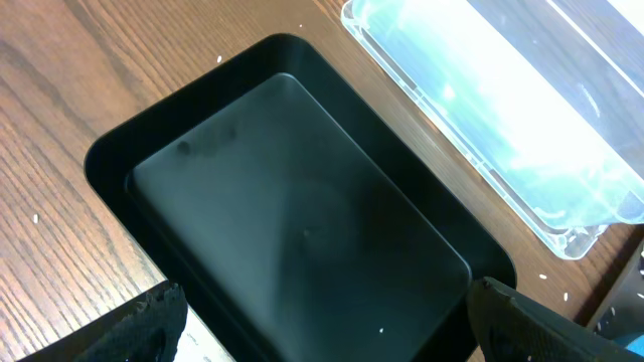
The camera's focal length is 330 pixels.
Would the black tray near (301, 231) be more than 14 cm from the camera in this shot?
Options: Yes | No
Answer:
Yes
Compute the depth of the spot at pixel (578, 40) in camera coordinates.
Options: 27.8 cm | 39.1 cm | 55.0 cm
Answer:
39.1 cm
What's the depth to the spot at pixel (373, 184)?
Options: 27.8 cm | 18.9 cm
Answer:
27.8 cm
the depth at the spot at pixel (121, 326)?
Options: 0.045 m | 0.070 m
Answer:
0.070 m
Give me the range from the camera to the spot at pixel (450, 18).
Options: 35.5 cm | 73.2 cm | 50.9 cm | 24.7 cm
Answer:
24.7 cm
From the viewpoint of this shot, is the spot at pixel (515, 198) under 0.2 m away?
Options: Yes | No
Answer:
No
